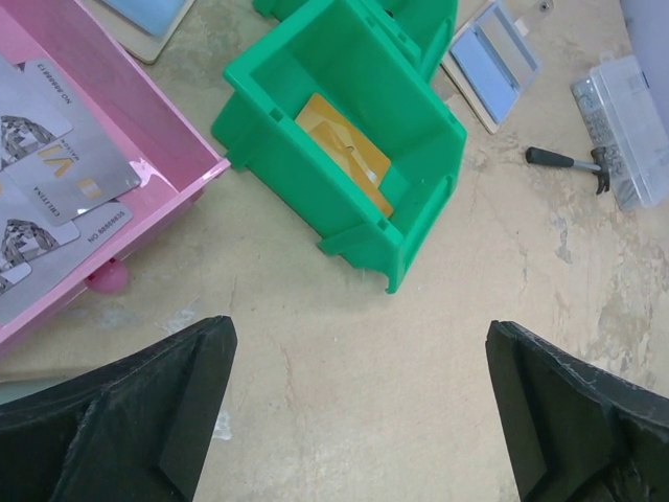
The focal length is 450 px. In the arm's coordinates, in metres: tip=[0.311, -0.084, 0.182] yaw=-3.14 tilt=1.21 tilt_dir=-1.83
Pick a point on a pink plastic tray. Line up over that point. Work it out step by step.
Pink plastic tray: at (32, 28)
Going straight down, the gripper lands at: (218, 354)
Gap right in the picture: about -0.126 m
Gap up in the picture: about 0.168 m
Picture right, in the arm's axes = (cos(yaw), sin(yaw)) = (cos(-3.14), sin(-3.14)) = (-1.000, -0.002)
Picture up, in the arm's axes = (-sin(yaw), cos(yaw)) = (0.002, -1.000)
Move = gap right * picture right + gap up * picture up = -0.126 * (-1.000, -0.002) + 0.168 * (0.002, -1.000) = (0.126, -0.168) m
New position = tip + move = (0.311, -0.084) + (0.126, -0.168) = (0.437, -0.252) m
Length of the move = sqrt(0.126^2 + (-0.168)^2) = 0.210 m
Lined up before moving (within 0.02 m)? 0.210 >= 0.02, so no
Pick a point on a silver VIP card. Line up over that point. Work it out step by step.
Silver VIP card: at (78, 173)
Going straight down, the gripper lands at: (218, 354)
Gap right in the picture: about -0.092 m
Gap up in the picture: about 0.096 m
Picture right, in the arm's axes = (cos(yaw), sin(yaw)) = (cos(-3.14), sin(-3.14)) = (-1.000, -0.002)
Picture up, in the arm's axes = (-sin(yaw), cos(yaw)) = (0.002, -1.000)
Move = gap right * picture right + gap up * picture up = -0.092 * (-1.000, -0.002) + 0.096 * (0.002, -1.000) = (0.092, -0.096) m
New position = tip + move = (0.311, -0.084) + (0.092, -0.096) = (0.403, -0.180) m
Length of the move = sqrt(0.092^2 + (-0.096)^2) = 0.133 m
Lined up before moving (within 0.02 m)? 0.133 >= 0.02, so no
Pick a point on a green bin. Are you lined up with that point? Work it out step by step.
Green bin: at (328, 54)
Going straight down, the gripper lands at: (218, 354)
Gap right in the picture: about 0.045 m
Gap up in the picture: about 0.220 m
Picture right, in the arm's axes = (cos(yaw), sin(yaw)) = (cos(-3.14), sin(-3.14)) = (-1.000, -0.002)
Picture up, in the arm's axes = (-sin(yaw), cos(yaw)) = (0.002, -1.000)
Move = gap right * picture right + gap up * picture up = 0.045 * (-1.000, -0.002) + 0.220 * (0.002, -1.000) = (-0.045, -0.220) m
New position = tip + move = (0.311, -0.084) + (-0.045, -0.220) = (0.266, -0.304) m
Length of the move = sqrt((-0.045)^2 + (-0.220)^2) = 0.225 m
Lined up (within 0.02 m)? 0.225 >= 0.02, so no
